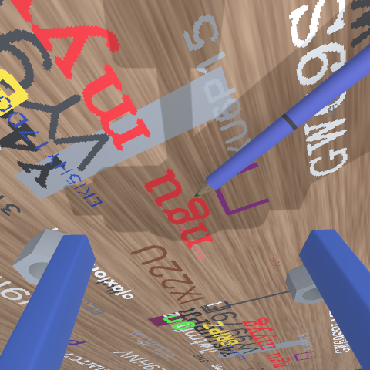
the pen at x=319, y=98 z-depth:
0.097 metres
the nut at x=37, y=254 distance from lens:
0.130 metres
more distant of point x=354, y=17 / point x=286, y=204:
point x=286, y=204
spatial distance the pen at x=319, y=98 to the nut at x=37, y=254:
0.174 metres
